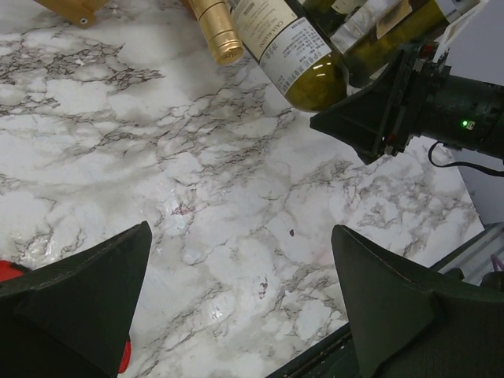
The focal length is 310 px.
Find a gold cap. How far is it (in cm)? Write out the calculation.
Location: (213, 12)
Endpoints: (204, 34), (232, 22)
Apparent span = √((232 − 204)² + (34 − 22)²) = 30 px
Actual span ≈ 2.6 cm
Distance = focal length × actual span / apparent span = 310 × 2.6 / 30 = 26.9 cm
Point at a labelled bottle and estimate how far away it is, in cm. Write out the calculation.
Location: (289, 49)
Endpoints: (262, 69), (314, 27)
Apparent span = √((314 − 262)² + (69 − 27)²) = 67 px
Actual span ≈ 6.6 cm
Distance = focal length × actual span / apparent span = 310 × 6.6 / 67 = 30.5 cm
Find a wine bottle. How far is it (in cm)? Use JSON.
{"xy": [410, 20], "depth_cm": 42.7}
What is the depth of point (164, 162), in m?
0.354
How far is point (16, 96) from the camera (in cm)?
30.2
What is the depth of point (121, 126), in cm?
34.2
